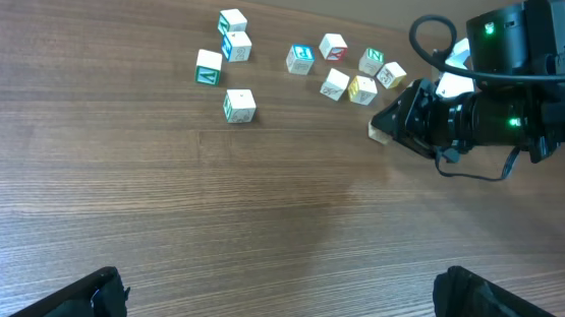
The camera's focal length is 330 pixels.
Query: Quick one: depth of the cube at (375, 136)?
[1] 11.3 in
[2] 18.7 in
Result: 2
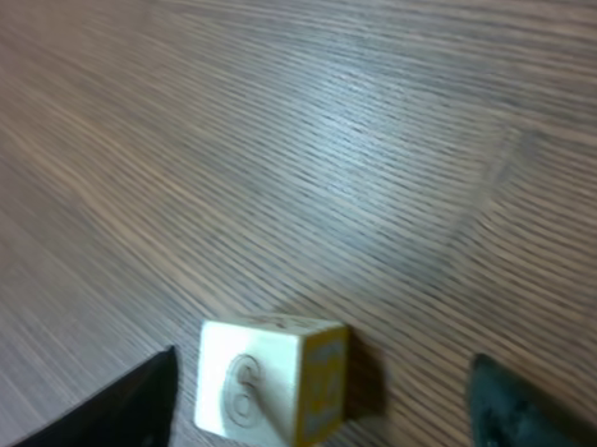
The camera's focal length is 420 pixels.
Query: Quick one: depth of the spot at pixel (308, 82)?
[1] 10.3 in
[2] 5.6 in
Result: 2
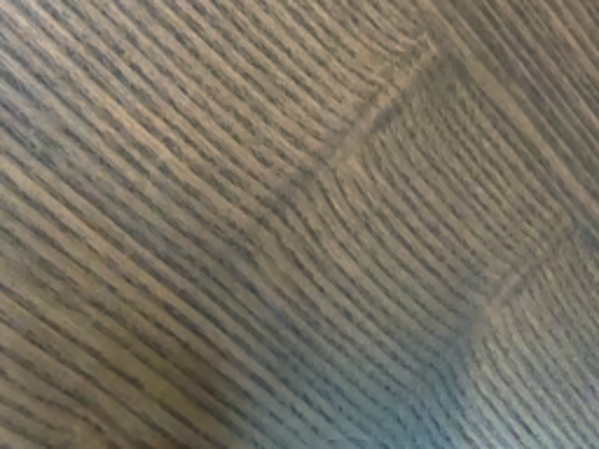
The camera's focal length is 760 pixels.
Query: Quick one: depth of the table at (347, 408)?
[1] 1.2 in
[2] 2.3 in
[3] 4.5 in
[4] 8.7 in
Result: 3
